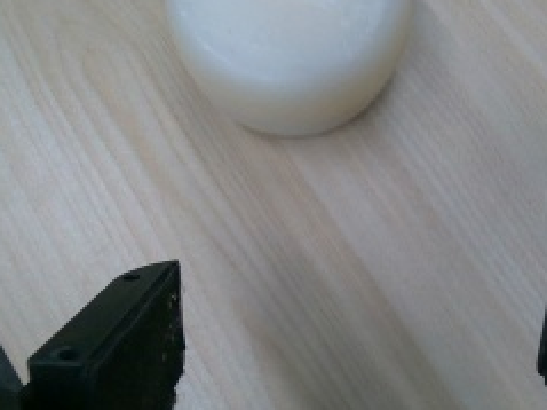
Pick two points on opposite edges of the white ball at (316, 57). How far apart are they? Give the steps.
Physical size: about 5.6 cm
Opposite edges: (181, 57), (397, 57)
Apparent size = 397 - 181 = 216 px
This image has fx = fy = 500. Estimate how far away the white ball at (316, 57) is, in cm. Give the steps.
Depth = focal length * physical size / apparent size = 500 * 5.6 / 216 = 13.0 cm
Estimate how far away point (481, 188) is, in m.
0.153
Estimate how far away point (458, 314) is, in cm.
15.0
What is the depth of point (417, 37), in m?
0.159
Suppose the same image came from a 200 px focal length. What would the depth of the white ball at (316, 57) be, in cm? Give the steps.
Depth = focal length * physical size / apparent size = 200 * 5.6 / 216 = 5.2 cm
